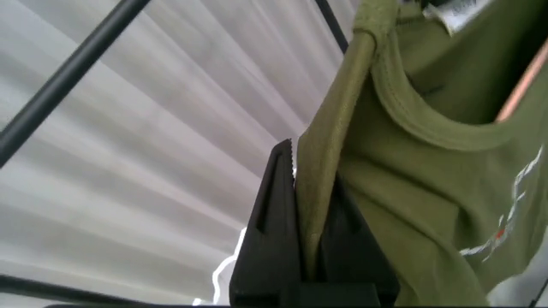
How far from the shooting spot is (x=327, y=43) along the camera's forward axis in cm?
143.9

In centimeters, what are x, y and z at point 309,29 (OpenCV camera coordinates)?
(18.2, -60.5, 133.7)

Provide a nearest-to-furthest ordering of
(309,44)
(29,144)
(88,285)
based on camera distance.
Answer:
(29,144) → (88,285) → (309,44)

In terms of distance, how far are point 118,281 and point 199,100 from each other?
2.585 feet

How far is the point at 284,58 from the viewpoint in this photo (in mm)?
1307

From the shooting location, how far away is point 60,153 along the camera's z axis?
2.906 feet

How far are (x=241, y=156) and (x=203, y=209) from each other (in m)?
0.303

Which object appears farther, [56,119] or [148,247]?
[148,247]

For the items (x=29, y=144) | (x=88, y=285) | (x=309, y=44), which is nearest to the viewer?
(x=29, y=144)

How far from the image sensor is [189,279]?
4.327 feet

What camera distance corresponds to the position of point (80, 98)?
872mm

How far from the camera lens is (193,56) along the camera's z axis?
41.18 inches

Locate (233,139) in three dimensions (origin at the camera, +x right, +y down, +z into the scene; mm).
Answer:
(-175, -69, 1274)

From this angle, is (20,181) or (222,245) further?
(222,245)

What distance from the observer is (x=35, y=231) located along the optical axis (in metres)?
0.902

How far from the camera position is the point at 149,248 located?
1180mm

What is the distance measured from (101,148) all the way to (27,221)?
310 mm

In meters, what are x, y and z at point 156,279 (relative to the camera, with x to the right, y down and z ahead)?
(-0.495, 0.534, 1.192)

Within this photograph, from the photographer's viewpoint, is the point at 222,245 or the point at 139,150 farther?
the point at 222,245

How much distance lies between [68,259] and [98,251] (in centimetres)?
9.2

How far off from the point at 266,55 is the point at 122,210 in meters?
0.878

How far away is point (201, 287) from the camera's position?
135.8 cm

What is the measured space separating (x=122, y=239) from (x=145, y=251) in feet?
0.397
